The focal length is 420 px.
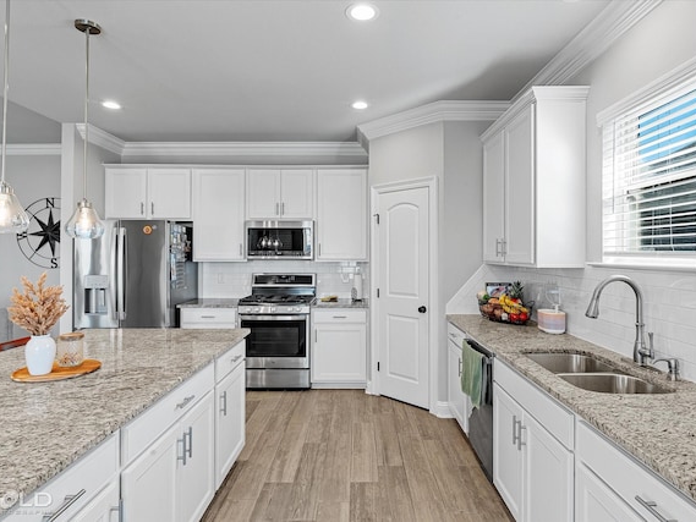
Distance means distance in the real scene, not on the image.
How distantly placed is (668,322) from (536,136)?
1.25m

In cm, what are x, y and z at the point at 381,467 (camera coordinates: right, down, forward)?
(22, 136, 278)

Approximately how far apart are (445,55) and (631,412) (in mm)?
2316

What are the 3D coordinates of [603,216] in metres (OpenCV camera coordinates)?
(1.44, -0.25, 2.35)

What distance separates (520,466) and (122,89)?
12.3ft

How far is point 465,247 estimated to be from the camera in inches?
143

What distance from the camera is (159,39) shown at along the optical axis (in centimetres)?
259

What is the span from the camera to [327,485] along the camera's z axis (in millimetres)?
2571

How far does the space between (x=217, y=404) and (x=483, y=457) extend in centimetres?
165

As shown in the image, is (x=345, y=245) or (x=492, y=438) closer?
(x=492, y=438)

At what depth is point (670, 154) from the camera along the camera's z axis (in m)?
1.87

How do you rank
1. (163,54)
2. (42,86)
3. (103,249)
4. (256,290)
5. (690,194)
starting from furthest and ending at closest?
(256,290) → (103,249) → (42,86) → (163,54) → (690,194)

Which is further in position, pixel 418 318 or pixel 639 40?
pixel 418 318

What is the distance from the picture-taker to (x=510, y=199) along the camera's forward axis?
9.60 feet

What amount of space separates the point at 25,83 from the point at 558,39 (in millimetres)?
3779

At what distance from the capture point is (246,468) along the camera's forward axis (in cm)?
279

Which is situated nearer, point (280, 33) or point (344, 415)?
point (280, 33)

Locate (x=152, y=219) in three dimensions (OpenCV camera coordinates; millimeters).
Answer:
(-2086, -444, 4592)

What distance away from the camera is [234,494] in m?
2.49

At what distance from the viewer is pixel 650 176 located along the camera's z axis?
6.61 ft

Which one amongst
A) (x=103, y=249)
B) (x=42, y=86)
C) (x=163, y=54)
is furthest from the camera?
(x=103, y=249)

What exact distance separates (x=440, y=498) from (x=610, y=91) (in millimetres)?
2457

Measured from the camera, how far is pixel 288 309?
4.37 m
